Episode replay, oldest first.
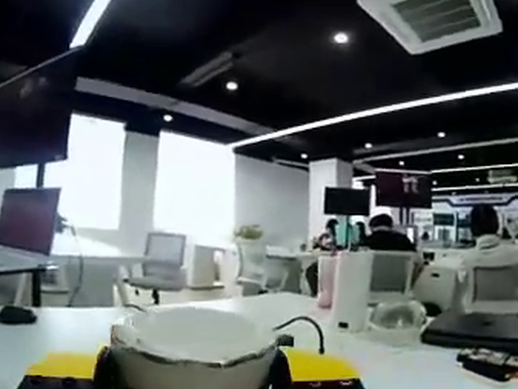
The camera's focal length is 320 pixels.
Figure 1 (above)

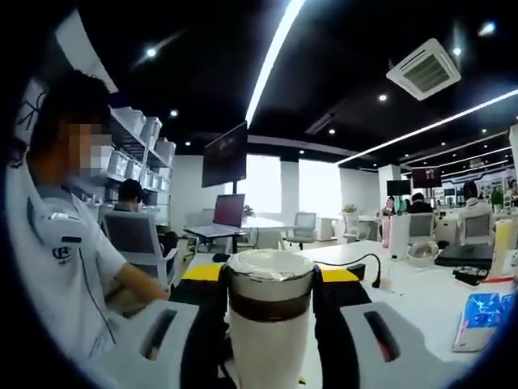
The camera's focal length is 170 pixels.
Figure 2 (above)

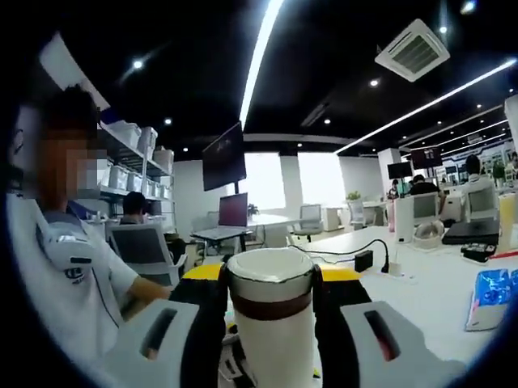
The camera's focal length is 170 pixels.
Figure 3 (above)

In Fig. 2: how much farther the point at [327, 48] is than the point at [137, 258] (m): 0.8
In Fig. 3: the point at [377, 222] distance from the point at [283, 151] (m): 3.4
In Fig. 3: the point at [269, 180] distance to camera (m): 4.9
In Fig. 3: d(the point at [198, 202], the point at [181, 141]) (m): 1.7
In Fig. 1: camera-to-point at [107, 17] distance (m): 2.7
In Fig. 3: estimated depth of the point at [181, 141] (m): 3.7
